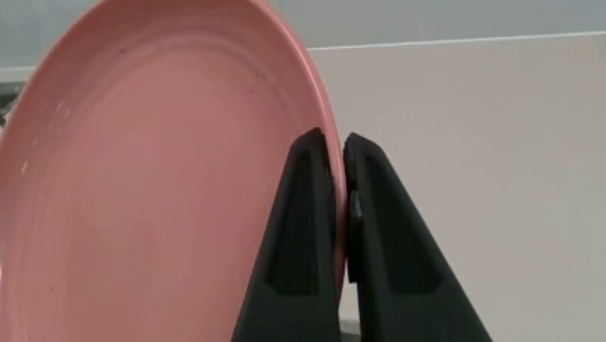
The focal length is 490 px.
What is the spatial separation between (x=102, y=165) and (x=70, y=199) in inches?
0.74

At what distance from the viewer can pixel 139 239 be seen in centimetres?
16.7

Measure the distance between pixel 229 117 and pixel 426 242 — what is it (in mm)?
83

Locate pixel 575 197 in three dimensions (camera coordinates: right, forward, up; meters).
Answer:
(0.273, 0.488, -0.027)

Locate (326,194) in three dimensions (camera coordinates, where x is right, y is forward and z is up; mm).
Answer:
(5, 96, -5)

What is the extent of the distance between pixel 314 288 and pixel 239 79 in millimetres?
86

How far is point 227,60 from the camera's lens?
15.1 centimetres

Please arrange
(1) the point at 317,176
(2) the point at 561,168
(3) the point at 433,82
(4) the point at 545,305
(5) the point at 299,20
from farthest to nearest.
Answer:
(5) the point at 299,20
(3) the point at 433,82
(2) the point at 561,168
(4) the point at 545,305
(1) the point at 317,176

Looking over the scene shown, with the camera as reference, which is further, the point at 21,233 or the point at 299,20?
the point at 299,20

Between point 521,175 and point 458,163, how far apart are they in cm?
7.0

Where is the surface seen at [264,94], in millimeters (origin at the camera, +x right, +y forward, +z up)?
(-11, 141, 22)

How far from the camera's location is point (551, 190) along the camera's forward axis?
50.2 cm

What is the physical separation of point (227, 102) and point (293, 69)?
0.031 meters

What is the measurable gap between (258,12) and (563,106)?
23.44 inches

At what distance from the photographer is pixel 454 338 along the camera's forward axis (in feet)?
0.232

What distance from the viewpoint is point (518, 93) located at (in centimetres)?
66.4

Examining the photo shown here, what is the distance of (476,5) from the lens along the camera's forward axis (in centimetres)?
79.0

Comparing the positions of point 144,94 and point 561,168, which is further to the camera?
point 561,168

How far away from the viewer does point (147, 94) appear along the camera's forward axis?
6.68 inches

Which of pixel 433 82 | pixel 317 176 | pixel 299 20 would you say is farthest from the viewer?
pixel 299 20

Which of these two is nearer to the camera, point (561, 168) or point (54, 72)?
point (54, 72)

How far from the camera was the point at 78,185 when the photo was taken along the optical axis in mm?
182

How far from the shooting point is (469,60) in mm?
766
